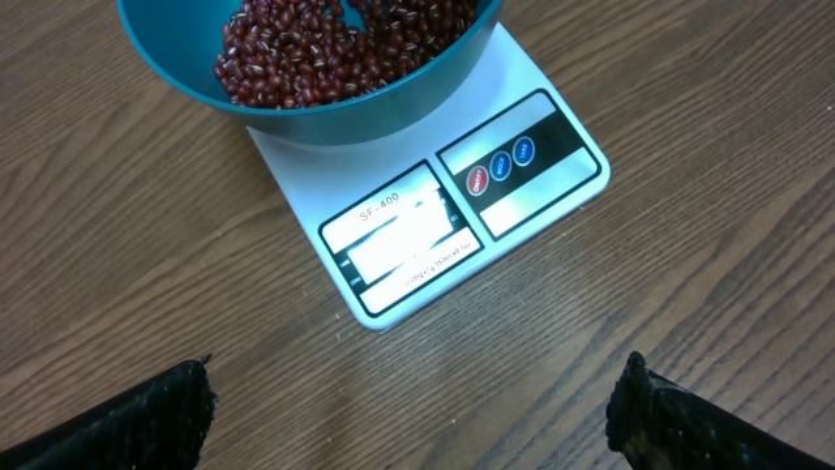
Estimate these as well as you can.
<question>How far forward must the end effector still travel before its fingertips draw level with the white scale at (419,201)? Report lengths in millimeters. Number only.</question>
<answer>133</answer>
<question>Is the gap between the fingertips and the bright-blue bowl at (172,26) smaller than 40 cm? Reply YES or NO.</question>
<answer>YES</answer>
